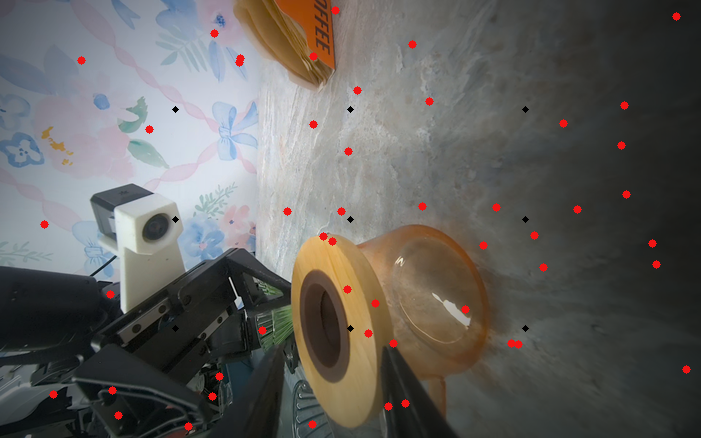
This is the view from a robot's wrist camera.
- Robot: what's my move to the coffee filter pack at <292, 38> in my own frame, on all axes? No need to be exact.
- left: 2 inches, up: 5 inches, forward: 12 inches
